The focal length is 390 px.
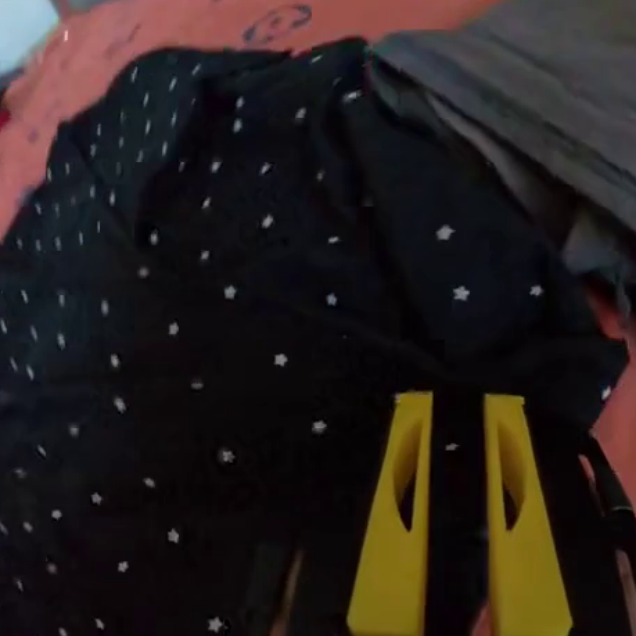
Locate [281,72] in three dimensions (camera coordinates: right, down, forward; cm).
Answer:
(-3.1, -15.0, 22.4)

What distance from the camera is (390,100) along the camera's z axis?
0.612ft

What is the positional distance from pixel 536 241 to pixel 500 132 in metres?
0.052

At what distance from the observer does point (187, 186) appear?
0.814 feet

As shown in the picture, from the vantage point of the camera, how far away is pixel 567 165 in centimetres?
12.4

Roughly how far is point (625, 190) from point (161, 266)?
9.11 inches

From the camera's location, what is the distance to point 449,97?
15.9cm

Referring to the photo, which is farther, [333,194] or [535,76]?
[333,194]

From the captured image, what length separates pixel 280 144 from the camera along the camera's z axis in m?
0.219

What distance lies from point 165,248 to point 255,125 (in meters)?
0.088

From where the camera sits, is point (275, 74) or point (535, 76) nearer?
point (535, 76)

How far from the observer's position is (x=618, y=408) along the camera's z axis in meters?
0.124

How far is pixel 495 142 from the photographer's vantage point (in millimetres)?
152

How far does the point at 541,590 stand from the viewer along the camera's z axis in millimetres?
48

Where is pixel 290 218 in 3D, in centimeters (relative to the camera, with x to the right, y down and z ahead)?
(-1.5, -5.0, 20.1)

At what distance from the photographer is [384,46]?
174 millimetres

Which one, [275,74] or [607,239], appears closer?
[607,239]

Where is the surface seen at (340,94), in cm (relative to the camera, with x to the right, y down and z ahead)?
(0.5, -12.2, 20.1)

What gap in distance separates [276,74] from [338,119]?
0.066 meters

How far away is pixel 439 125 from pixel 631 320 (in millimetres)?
130

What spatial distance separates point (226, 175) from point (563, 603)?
0.252 m
